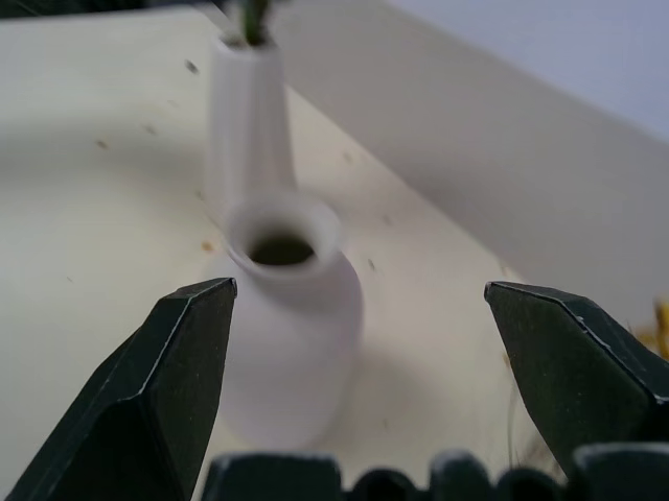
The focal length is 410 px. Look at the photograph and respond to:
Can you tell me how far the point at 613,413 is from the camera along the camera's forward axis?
0.06 m

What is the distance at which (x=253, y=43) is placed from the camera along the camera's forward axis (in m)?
0.26

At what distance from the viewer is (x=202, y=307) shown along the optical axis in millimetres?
78

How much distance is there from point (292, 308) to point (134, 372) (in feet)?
0.32

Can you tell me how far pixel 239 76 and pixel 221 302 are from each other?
212 millimetres

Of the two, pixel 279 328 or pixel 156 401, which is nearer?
pixel 156 401

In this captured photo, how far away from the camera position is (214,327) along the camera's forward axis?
0.287ft

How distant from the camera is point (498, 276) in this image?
36.6 centimetres

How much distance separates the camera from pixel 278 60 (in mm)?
270

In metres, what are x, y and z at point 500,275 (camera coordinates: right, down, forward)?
(0.151, 0.022, 0.367)

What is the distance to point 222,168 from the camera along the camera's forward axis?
1.001 ft

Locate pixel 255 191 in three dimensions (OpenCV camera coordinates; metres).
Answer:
(-0.056, -0.044, 0.308)

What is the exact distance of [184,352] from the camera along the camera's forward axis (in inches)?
2.73

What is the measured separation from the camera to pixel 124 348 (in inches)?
2.58

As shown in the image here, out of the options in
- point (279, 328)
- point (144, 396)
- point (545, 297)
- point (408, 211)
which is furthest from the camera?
point (408, 211)

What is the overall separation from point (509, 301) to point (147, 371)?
0.07 m

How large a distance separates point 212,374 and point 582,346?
6.9 centimetres

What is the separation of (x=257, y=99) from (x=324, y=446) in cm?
22.0

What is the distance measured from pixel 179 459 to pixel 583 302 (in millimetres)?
76

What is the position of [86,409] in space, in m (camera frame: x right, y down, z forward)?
(-0.034, 0.022, 0.057)

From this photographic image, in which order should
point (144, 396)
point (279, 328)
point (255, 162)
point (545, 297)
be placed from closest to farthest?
point (144, 396) → point (545, 297) → point (279, 328) → point (255, 162)

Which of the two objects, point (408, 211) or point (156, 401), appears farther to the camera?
point (408, 211)
